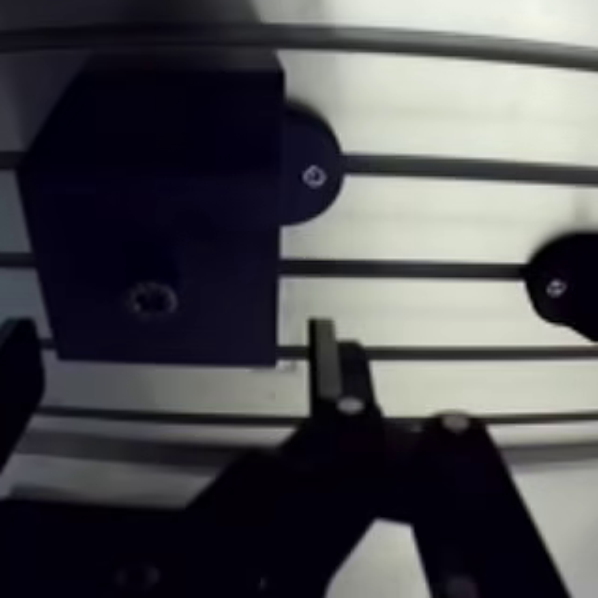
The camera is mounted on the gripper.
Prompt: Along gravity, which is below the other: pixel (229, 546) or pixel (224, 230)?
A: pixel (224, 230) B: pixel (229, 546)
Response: A: pixel (224, 230)

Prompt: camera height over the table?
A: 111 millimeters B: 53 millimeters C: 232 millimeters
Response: C: 232 millimeters

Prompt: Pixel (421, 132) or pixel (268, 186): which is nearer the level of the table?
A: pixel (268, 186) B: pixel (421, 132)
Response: B: pixel (421, 132)

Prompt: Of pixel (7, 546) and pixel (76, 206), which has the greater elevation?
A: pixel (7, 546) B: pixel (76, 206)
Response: A: pixel (7, 546)

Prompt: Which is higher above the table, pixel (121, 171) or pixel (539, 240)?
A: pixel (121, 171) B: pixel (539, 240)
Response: A: pixel (121, 171)

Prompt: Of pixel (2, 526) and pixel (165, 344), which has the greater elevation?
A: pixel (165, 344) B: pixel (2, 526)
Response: B: pixel (2, 526)

